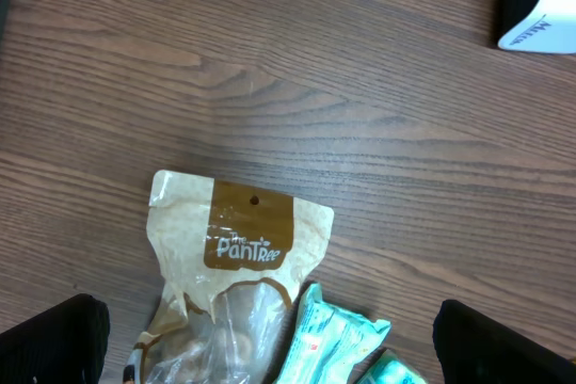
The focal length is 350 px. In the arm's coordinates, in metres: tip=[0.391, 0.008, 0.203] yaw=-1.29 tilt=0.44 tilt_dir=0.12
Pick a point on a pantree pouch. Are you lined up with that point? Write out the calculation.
Pantree pouch: at (239, 236)
Going straight down, the gripper lands at: (250, 235)
Error right in the image ≈ -0.008 m
Error up in the image ≈ -0.001 m
Image right, in the arm's axes = (cos(yaw), sin(yaw)) = (cos(-1.29), sin(-1.29)) = (0.277, -0.961)
Image up, in the arm's axes = (-sin(yaw), cos(yaw)) = (0.961, 0.277)
Move = error right * image right + error up * image up = -0.008 * (0.277, -0.961) + (-0.001) * (0.961, 0.277) = (-0.003, 0.007) m
Target = tip + move = (0.391, 0.008) + (-0.003, 0.007) = (0.388, 0.015) m
Distance to move = sqrt((-0.003)^2 + 0.007^2) = 0.008 m
Lined up (within 0.02 m)? 0.008 < 0.02, so yes
